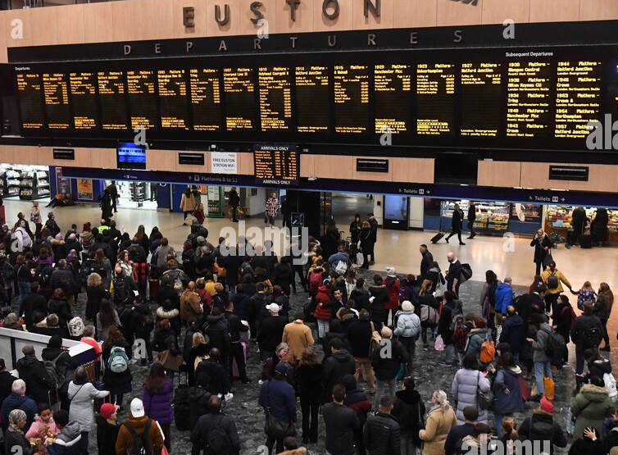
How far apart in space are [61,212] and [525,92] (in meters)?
22.4

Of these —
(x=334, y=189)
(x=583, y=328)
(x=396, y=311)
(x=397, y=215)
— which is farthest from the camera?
(x=397, y=215)

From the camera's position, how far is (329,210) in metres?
28.8

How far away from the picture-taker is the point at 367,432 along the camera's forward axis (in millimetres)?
7907

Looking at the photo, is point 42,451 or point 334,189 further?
point 334,189

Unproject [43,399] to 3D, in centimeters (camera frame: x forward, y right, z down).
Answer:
(955, -351, 227)

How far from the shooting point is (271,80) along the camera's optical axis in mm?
16311

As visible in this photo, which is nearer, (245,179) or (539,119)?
(539,119)

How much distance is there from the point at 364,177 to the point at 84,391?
354 inches

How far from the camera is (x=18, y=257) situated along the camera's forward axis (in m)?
16.6

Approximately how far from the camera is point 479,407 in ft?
30.8

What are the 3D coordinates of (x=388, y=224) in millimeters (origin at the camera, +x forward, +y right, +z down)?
(27047, 2810, -95)

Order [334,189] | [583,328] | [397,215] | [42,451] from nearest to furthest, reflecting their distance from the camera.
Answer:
[42,451]
[583,328]
[334,189]
[397,215]

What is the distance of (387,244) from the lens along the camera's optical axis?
23650 millimetres

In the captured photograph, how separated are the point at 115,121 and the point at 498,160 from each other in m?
9.10

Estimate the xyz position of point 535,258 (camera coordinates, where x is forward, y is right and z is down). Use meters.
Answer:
(17.24, 5.11, 0.72)

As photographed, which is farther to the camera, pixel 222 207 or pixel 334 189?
pixel 222 207

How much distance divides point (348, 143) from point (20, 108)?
9.29 m

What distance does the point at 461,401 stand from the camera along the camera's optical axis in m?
9.08

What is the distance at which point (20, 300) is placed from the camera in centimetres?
1606

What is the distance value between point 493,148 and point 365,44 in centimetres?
338

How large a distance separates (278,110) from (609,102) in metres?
6.53

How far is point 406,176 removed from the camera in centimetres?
1561
